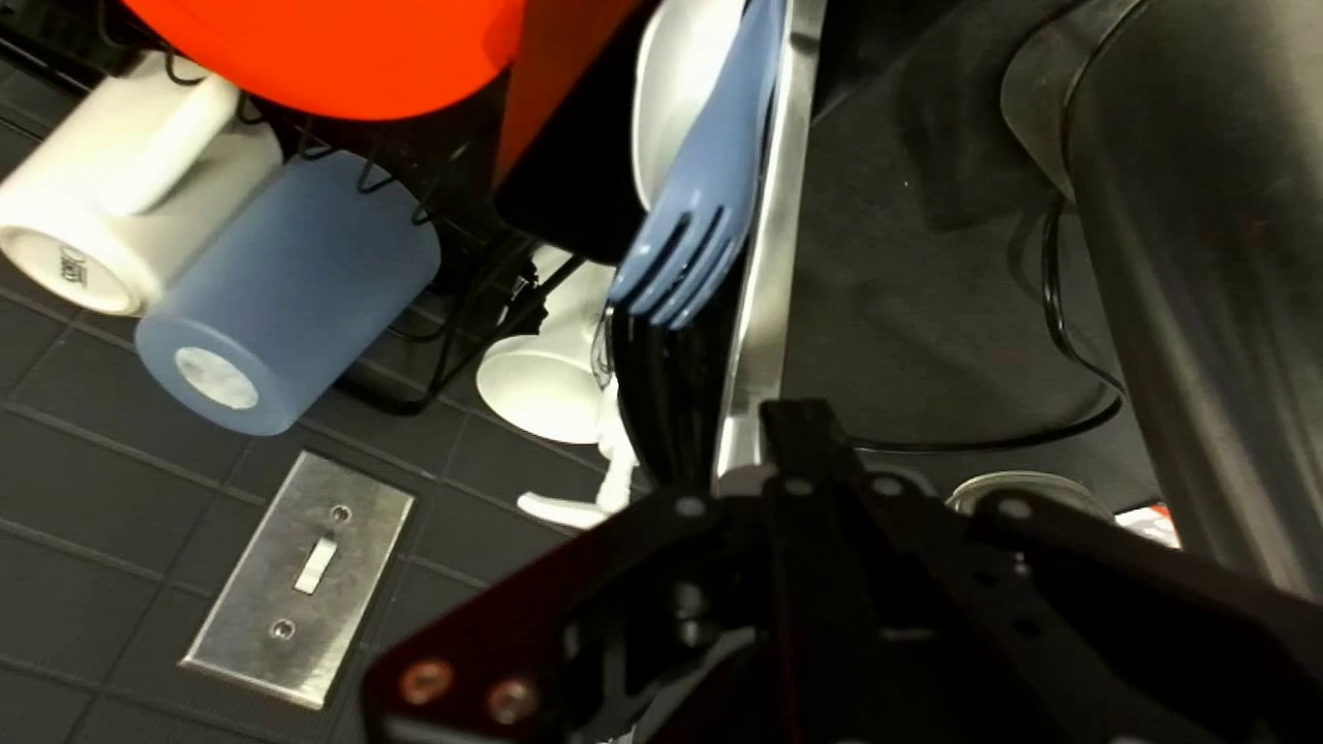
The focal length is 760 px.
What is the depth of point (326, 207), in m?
0.353
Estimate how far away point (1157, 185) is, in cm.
23.9
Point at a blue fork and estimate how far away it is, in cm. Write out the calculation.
Position in the image: (690, 236)
Endpoints: (650, 320), (777, 62)
Size in pixels = √((777 - 650)² + (320 - 62)²) = 288 px
True size ≈ 6.8 cm
Depth = focal length · true size / size in pixels = 760 · 6.8 / 288 = 17.9 cm
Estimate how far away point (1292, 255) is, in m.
0.200
